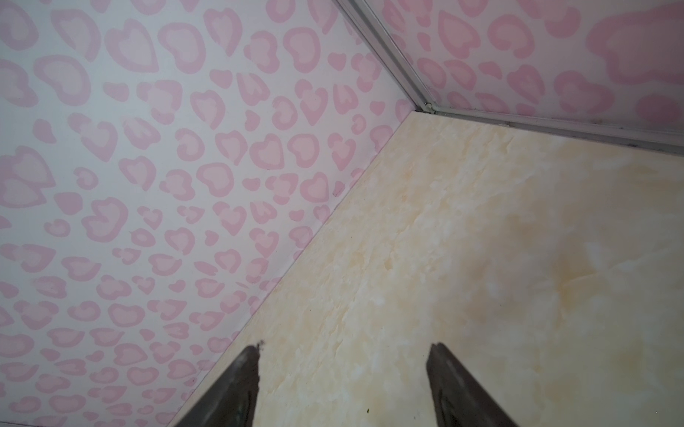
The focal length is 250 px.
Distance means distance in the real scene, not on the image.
point (571,160) ↔ point (246,179) distance: 53.6 centimetres
measured depth of point (119,217): 51.3 centimetres
sensor-to-point (326,71) distance: 51.2 centimetres
point (571,160) depth (from camera): 25.8 centimetres
point (105,199) distance from lens: 49.5 centimetres
